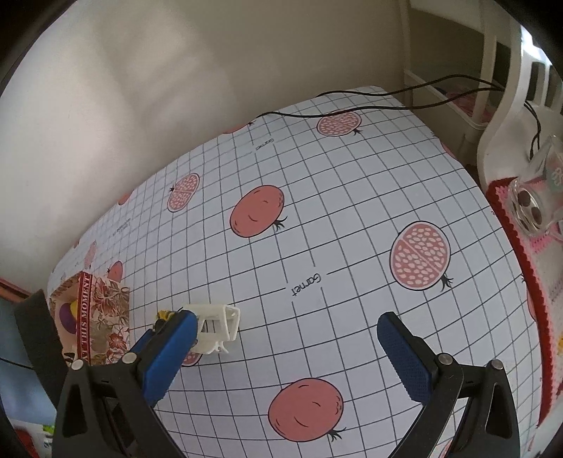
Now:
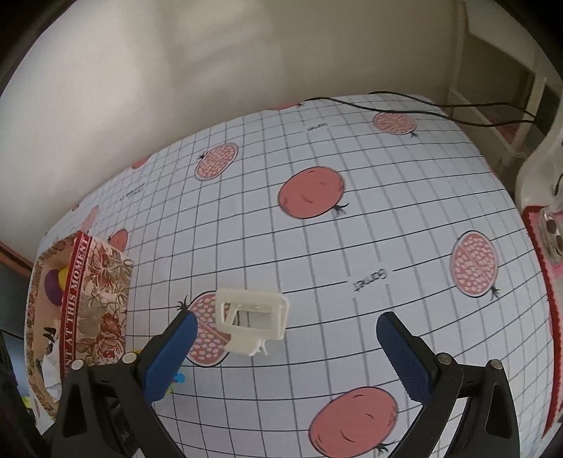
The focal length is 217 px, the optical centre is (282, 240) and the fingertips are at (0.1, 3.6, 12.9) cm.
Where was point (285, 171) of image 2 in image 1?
[236, 194]
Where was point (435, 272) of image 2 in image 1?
[371, 270]
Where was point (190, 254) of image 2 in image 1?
[169, 278]
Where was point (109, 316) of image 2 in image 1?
[115, 335]
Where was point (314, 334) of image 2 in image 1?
[262, 334]
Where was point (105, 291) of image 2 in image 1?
[108, 315]
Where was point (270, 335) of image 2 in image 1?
[224, 337]
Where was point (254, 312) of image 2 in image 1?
[217, 320]
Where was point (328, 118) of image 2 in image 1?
[274, 133]
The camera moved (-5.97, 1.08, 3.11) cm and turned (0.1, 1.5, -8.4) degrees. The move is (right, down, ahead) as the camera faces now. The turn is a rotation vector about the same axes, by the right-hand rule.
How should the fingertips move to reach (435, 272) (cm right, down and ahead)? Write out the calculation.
In image 1: (371, 270)
Lens distortion: too large to triangulate
Depth by eye ≈ 14.7 cm
Right of the camera ≈ 12.8 cm
Down from the camera ≈ 2.7 cm
Offset = (right, down, depth) - fingertips = (12.8, 2.7, 14.7) - (0.1, 3.6, 12.9) = (12.7, -0.9, 1.8) cm
If I closed now, would that point be between the fingertips? no
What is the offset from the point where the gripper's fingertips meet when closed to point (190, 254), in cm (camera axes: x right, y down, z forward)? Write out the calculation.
In image 1: (169, 278)
Lens distortion: too large to triangulate
Depth by eye ≈ 21.0 cm
Right of the camera ≈ -9.5 cm
Down from the camera ≈ 1.5 cm
Offset = (right, down, depth) - fingertips = (-9.5, 1.5, 21.0) - (0.1, 3.6, 12.9) = (-9.6, -2.1, 8.1) cm
If I closed now, would that point be between the fingertips? no
